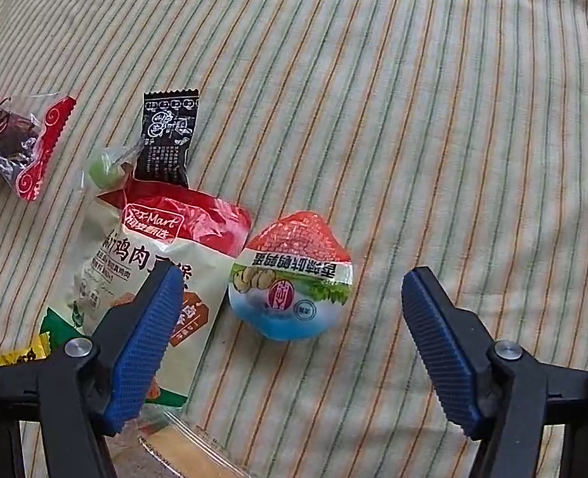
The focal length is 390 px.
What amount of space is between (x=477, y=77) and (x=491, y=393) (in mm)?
138

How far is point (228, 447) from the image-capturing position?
0.13 m

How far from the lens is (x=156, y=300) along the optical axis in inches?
3.90

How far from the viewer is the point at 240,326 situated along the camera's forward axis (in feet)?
0.47

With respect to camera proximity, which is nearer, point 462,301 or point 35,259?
point 462,301

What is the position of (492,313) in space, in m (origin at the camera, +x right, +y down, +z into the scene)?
(0.073, 0.030, 0.130)

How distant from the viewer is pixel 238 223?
0.493 feet

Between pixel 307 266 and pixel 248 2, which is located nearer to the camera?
pixel 307 266

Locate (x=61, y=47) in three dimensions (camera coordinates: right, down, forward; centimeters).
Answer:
(-14.8, -11.4, 19.1)

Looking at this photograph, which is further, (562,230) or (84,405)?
(562,230)

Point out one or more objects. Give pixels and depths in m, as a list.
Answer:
- round blue-and-red egg snack pack (293,283): 0.125 m
- chicken snack bag (132,239): 0.141 m

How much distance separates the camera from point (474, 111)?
14.7 centimetres

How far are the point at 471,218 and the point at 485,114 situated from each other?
1.86 inches

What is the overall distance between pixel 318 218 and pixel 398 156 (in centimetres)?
4.1

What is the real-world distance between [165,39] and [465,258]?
0.18m

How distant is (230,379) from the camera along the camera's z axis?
0.14 m

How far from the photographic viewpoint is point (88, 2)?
19.7cm

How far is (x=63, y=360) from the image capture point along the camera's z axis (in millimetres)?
73
